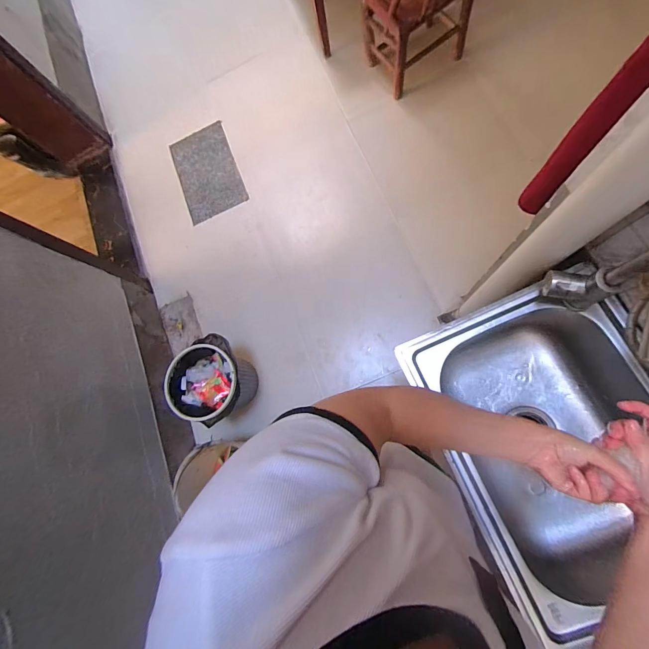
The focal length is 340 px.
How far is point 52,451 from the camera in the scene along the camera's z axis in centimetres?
84.4

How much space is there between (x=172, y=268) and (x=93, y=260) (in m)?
0.288

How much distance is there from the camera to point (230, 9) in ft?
5.356

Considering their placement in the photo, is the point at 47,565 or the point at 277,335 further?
the point at 277,335

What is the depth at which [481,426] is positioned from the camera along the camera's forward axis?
0.409m

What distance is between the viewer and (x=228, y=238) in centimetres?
150.4

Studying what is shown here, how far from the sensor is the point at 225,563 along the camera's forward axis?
16.0 centimetres

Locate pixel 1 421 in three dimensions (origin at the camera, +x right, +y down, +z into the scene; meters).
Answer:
(-0.746, 0.223, 0.775)

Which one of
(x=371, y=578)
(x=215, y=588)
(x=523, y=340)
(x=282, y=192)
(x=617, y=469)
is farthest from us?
(x=282, y=192)

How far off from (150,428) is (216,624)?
1.170 meters

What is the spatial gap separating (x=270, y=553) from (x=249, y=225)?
148.1 cm

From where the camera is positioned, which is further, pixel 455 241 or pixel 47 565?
pixel 455 241

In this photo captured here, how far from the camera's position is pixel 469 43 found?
1382 mm

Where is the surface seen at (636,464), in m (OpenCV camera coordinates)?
(0.343, 0.153, 0.369)

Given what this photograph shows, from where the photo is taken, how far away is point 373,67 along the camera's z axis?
5.140 feet

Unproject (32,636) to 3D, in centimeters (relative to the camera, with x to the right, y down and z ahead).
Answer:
(-60.8, 64.9, 69.9)

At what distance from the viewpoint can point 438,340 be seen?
645 millimetres

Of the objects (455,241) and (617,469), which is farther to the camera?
(455,241)

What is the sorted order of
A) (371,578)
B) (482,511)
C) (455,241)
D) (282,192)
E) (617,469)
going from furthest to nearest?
1. (282,192)
2. (455,241)
3. (482,511)
4. (617,469)
5. (371,578)

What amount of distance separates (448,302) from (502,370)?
0.647m

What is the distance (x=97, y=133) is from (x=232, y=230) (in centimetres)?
72.7

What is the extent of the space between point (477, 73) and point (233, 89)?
3.506 ft

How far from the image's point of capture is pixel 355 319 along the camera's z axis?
1.372 meters
